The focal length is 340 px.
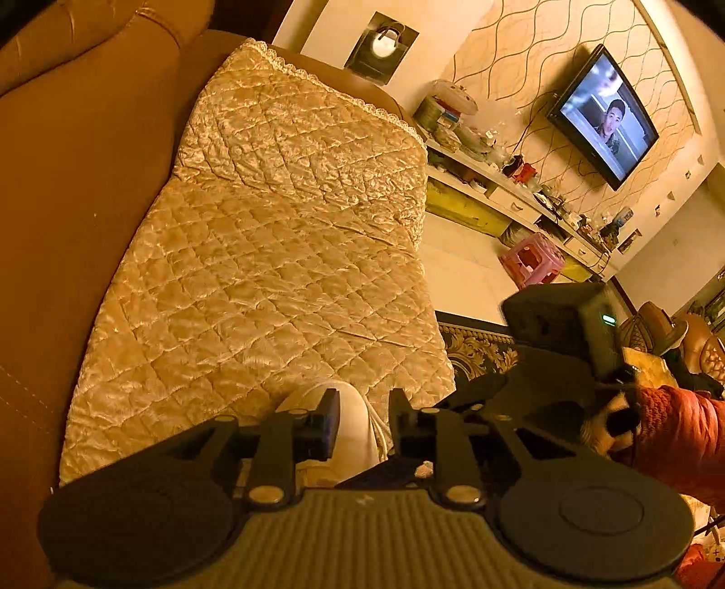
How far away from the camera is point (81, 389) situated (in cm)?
23.3

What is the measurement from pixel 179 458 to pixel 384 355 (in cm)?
39.8

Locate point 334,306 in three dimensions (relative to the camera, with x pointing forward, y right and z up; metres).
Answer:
(0.472, -0.045, 0.012)

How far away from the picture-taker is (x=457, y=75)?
1439 millimetres

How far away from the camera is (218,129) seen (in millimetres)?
489

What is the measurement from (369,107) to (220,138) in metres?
0.330

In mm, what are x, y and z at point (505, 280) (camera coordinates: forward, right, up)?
(1813, 803, 199)

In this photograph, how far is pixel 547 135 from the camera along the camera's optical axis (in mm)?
1768

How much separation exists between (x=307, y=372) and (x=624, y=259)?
394.5 cm

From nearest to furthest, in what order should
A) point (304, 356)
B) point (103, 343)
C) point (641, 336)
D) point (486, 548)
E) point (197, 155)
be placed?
point (486, 548), point (103, 343), point (304, 356), point (197, 155), point (641, 336)

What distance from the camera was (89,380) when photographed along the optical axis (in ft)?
0.797

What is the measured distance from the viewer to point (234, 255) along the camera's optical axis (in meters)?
0.444

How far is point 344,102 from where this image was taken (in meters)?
0.602

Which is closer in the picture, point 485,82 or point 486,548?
point 486,548

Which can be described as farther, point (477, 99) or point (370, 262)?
point (477, 99)

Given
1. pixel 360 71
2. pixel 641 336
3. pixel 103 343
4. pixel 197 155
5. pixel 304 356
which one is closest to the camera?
pixel 103 343

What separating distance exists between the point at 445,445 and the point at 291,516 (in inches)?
1.73

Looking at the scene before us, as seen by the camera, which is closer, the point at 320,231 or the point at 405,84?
the point at 320,231

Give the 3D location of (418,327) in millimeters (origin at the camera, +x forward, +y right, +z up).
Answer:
(534, 84, -20)

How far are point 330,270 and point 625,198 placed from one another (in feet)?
10.329

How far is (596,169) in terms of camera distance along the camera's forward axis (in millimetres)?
1887

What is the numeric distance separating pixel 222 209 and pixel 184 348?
0.869ft

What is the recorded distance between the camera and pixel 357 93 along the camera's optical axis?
2.213ft
